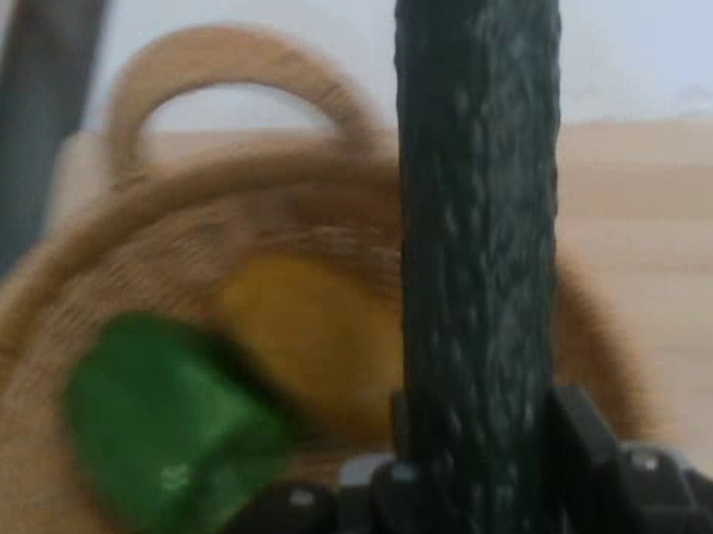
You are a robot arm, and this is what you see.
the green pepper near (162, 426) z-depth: 35.4 cm
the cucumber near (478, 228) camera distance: 16.5 cm
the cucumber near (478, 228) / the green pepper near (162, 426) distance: 22.3 cm
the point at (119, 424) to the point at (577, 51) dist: 26.6 cm
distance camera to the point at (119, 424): 36.1 cm
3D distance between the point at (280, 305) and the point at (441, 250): 20.0 cm
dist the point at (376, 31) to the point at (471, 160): 30.6 cm
